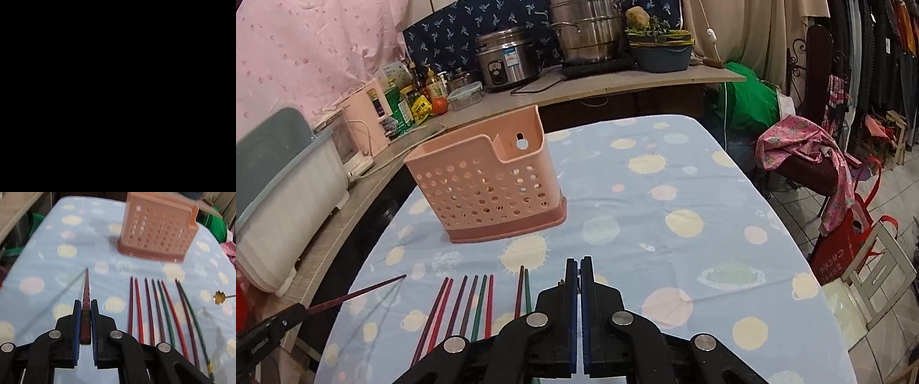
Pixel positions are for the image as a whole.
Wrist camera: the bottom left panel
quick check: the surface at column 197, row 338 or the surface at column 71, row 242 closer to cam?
Should be the surface at column 197, row 338.
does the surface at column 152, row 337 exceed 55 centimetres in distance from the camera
No
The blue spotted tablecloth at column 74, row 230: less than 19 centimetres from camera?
No
